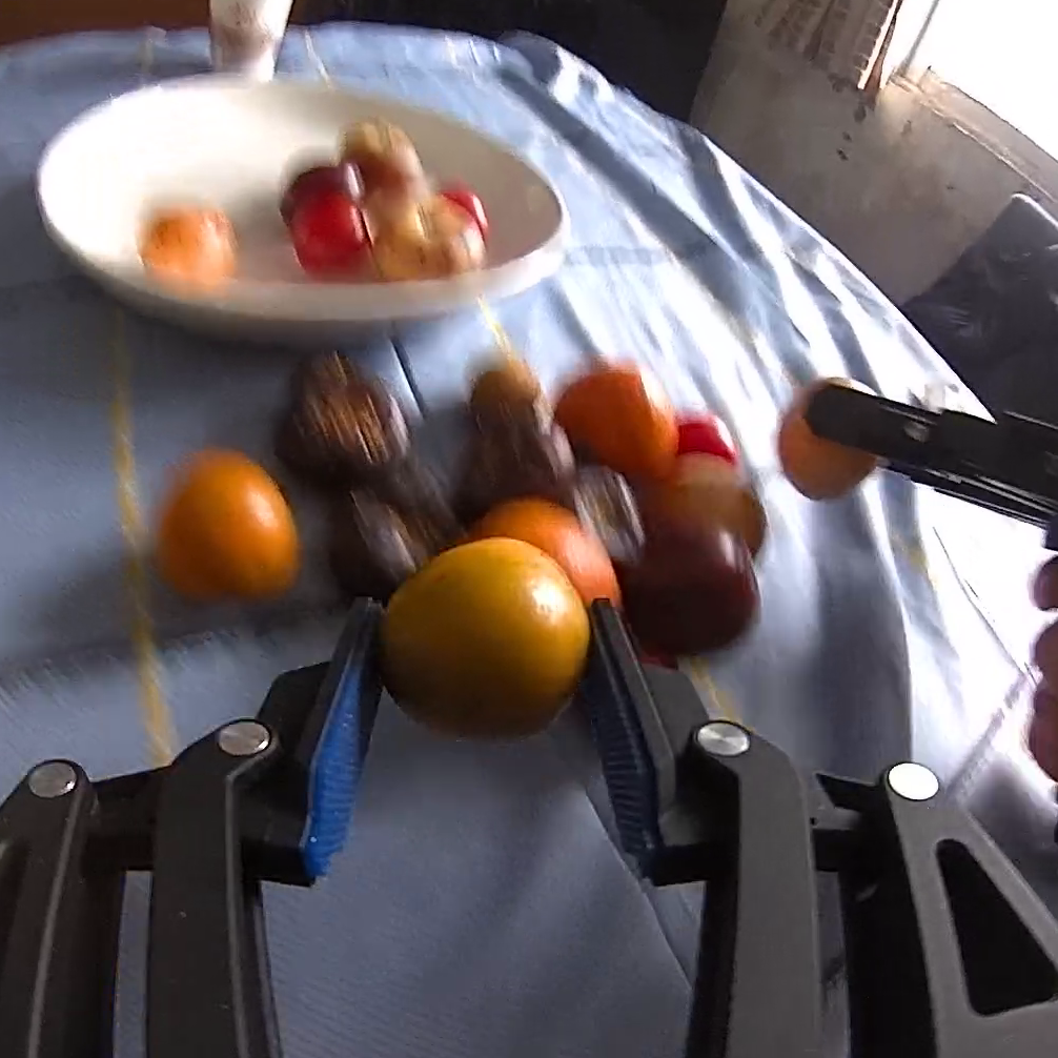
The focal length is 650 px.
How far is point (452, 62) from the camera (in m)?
0.582
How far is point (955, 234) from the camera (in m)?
1.102
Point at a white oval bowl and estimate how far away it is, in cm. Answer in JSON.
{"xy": [122, 165], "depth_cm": 27.4}
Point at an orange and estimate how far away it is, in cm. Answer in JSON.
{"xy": [226, 525], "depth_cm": 15.0}
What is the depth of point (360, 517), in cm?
17.5
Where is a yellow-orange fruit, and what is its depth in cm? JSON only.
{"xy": [484, 651], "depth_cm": 9.8}
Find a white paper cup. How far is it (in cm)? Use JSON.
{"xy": [248, 17], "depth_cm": 39.8}
